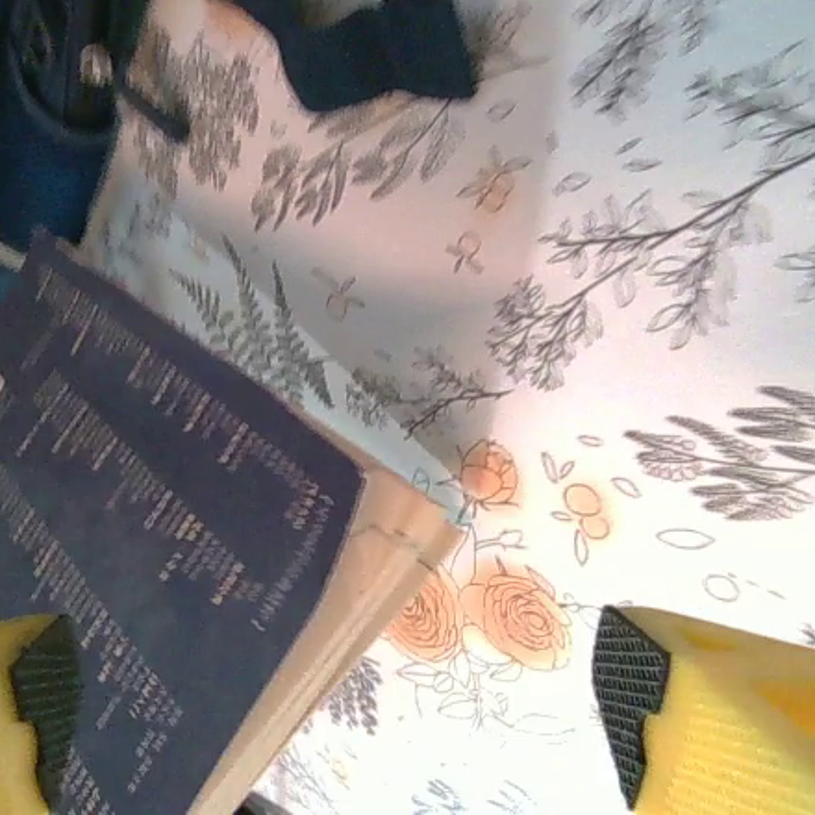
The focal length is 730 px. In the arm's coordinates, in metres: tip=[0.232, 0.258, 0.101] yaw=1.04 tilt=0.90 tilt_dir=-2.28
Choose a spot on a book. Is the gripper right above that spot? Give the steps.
Book: at (139, 558)
Spot straight below the gripper: (666, 459)
Offset right in the picture ≈ -0.089 m
Offset up in the picture ≈ -0.034 m
Picture right, in the arm's axes = (cos(yaw), sin(yaw)) = (cos(1.04), sin(1.04)) = (0.506, 0.862)
Picture up, in the arm's axes = (-sin(yaw), cos(yaw)) = (-0.862, 0.506)
Move = offset right × picture right + offset up × picture up = -0.089 × (0.506, 0.862) + (-0.034) × (-0.862, 0.506) = (-0.016, -0.094) m
Goal = tip + move = (0.232, 0.258) + (-0.016, -0.094) = (0.216, 0.164) m
Length of the move = √((-0.016)² + (-0.094)²) = 0.095 m
Lined up (within 0.02 m)? 0.095 ≥ 0.02, so no
